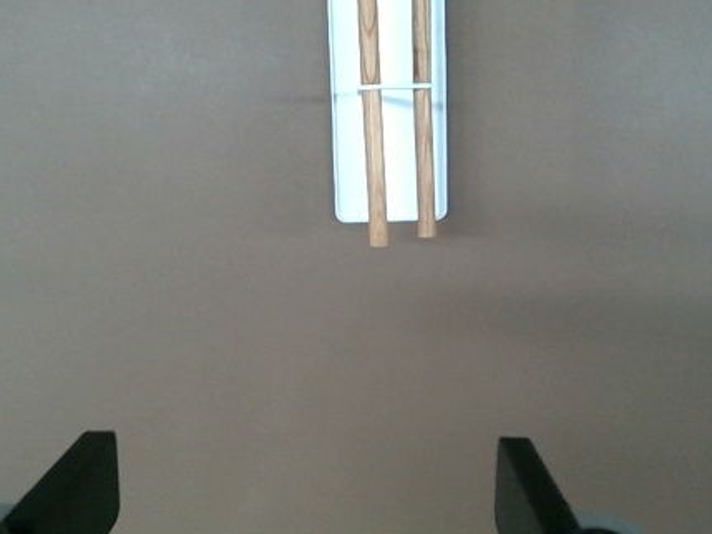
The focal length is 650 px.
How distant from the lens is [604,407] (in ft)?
2.164

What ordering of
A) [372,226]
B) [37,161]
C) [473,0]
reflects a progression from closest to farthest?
1. [372,226]
2. [473,0]
3. [37,161]

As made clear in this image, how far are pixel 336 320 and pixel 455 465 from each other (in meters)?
0.197

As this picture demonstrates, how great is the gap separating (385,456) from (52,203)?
42.3 cm

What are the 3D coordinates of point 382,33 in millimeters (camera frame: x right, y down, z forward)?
(24, -215, 580)

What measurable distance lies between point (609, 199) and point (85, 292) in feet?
1.720

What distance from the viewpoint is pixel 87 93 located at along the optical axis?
1.976 feet

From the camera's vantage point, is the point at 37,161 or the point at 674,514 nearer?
the point at 37,161

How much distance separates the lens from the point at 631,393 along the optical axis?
65.6cm

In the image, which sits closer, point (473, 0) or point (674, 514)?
point (473, 0)

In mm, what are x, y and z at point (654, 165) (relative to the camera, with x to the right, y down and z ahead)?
(283, -97, 605)

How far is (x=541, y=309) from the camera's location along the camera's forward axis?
0.639m

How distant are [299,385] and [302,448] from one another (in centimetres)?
6.9

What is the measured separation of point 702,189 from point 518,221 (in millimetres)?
177

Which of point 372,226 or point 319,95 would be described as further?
point 319,95

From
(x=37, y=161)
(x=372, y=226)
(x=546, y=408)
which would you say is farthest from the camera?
(x=546, y=408)

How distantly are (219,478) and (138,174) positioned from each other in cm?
32.7

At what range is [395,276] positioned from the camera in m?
0.635

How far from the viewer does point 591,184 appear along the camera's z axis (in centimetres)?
61.1

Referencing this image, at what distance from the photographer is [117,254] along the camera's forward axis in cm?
63.6

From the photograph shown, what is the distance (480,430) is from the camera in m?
0.668

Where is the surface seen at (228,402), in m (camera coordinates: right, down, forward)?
(-0.132, 0.138, 0.668)

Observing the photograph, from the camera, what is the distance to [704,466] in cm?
67.2
